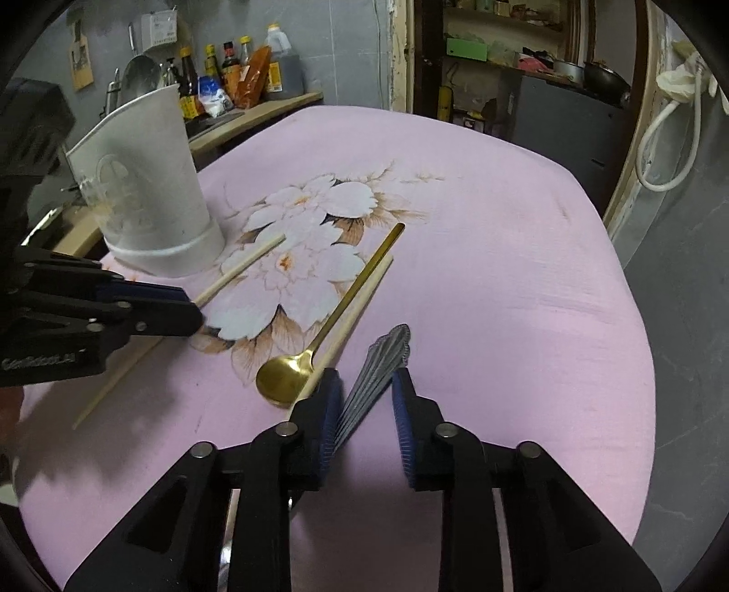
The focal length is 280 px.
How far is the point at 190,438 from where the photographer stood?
0.338 feet

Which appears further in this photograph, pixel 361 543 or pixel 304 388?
pixel 304 388

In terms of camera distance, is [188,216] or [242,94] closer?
[188,216]

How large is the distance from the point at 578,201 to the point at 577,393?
0.24m

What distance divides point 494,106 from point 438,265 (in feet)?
5.26

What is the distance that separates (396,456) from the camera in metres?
0.10

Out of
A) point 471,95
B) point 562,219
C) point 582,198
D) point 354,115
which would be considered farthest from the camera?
point 471,95

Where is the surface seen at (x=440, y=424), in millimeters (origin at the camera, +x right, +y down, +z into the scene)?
(25, 38, 80)

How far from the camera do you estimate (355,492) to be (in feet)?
0.30

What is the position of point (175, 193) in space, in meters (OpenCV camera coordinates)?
(-0.119, -0.071, 0.141)

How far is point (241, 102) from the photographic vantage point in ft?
1.93

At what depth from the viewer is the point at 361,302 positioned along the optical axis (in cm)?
15.2

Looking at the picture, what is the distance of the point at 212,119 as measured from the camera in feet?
1.87

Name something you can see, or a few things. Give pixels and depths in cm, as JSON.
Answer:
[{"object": "grey fork handle", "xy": [387, 355], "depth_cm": 12.8}, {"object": "gold spoon", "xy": [292, 378], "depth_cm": 12.5}, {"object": "pink flowered cloth", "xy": [501, 237], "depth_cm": 18.3}]

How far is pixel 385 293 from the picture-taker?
0.510 ft

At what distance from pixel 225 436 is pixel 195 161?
48.4 cm

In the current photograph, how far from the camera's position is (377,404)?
11.7cm

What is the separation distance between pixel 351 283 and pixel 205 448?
11.7 centimetres
